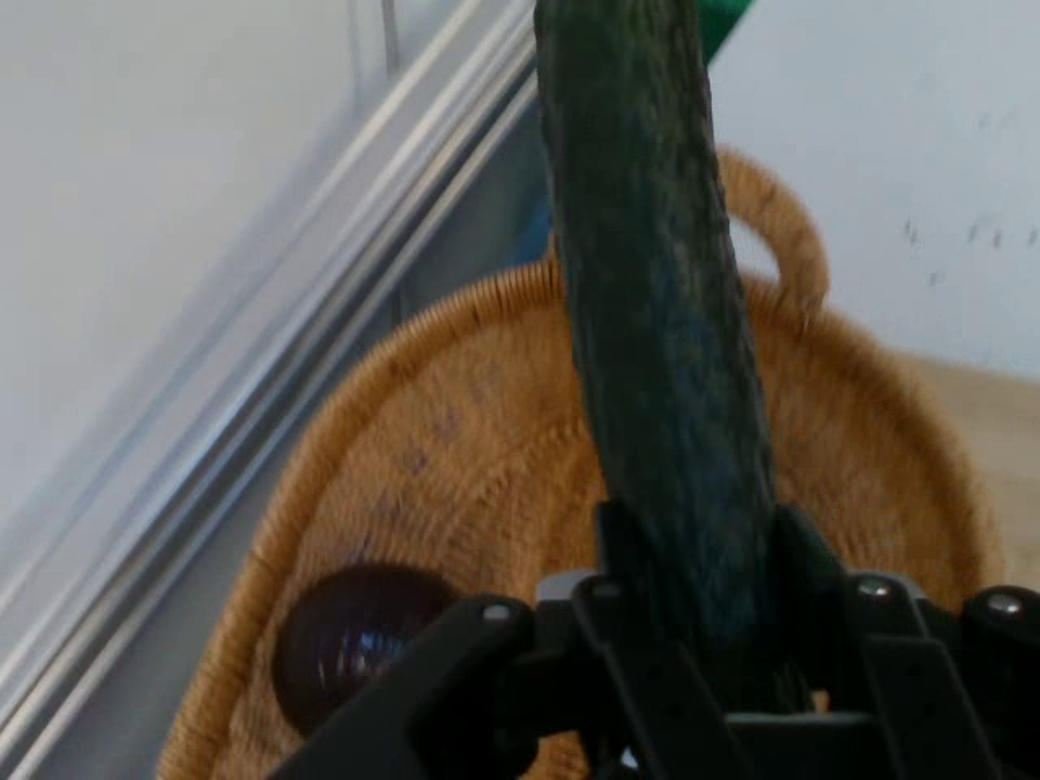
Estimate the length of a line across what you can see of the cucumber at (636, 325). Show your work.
True span ≈ 3.0 cm
Opposite edges: (572, 336), (743, 307)
Span in the image = √((743 - 572)² + (336 - 307)²) = 173 px
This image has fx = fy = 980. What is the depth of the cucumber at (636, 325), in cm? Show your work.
Distance from the camera = focal length · true span / span in the image = 980 · 3.0 / 173 = 17.0 cm
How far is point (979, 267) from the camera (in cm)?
45.2
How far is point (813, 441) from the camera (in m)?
0.404
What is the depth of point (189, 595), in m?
0.572
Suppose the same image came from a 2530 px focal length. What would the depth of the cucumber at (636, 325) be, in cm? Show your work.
Distance from the camera = focal length · true span / span in the image = 2530 · 3.0 / 173 = 43.9 cm
